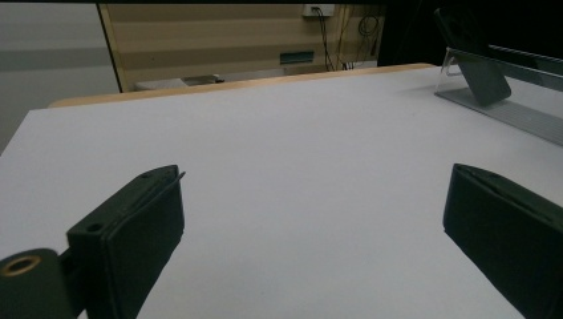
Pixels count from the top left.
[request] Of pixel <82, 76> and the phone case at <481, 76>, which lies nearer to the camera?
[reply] phone case at <481, 76>
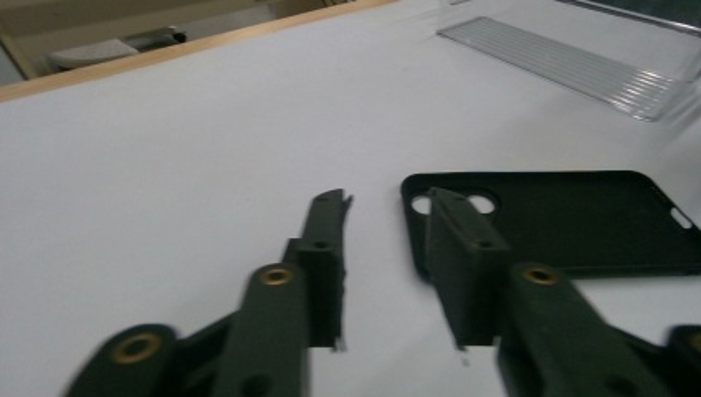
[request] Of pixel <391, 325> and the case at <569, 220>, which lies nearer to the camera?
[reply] pixel <391, 325>
